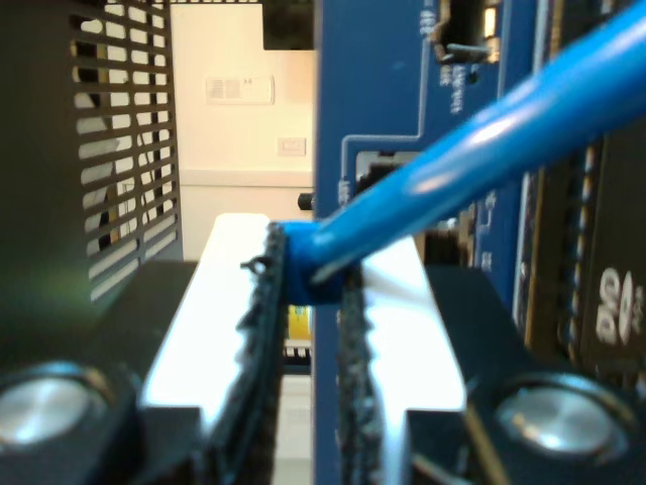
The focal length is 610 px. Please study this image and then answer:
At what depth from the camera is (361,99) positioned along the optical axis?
130mm

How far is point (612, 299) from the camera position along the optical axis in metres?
0.126

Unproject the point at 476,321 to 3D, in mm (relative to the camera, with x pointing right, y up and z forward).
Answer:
(19, -11, 81)

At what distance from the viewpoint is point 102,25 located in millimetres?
379

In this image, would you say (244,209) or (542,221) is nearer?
(542,221)

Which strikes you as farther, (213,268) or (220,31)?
(220,31)

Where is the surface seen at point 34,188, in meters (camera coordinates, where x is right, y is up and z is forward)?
(-0.146, 0.026, 0.306)

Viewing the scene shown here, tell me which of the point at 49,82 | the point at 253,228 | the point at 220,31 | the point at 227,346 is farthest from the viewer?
the point at 220,31

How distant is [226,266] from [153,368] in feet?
0.083

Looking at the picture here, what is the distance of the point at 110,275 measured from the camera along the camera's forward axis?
0.396 m

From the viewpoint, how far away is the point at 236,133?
8.091 ft

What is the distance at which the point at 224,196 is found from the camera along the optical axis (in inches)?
98.58

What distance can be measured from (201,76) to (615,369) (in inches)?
96.26

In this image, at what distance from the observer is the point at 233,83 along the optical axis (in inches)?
95.53

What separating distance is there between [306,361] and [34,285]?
538mm

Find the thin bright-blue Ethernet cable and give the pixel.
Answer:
(485, 167)

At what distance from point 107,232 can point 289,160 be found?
2.150 meters

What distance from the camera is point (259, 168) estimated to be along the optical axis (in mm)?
2505
